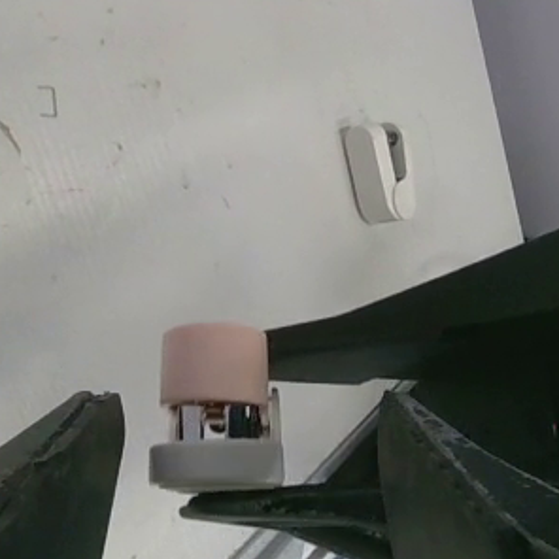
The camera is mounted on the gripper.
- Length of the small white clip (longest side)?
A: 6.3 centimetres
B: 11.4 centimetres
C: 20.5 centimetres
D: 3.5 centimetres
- A
